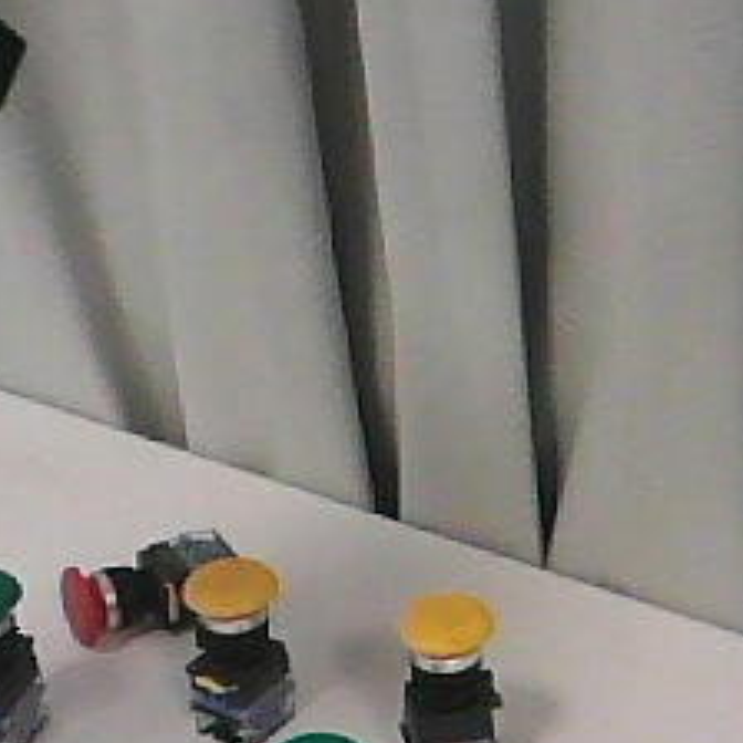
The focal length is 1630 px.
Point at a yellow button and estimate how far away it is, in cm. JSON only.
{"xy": [442, 625], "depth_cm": 64.6}
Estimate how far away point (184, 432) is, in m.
0.93
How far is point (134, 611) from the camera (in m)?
0.76
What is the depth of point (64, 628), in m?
0.77
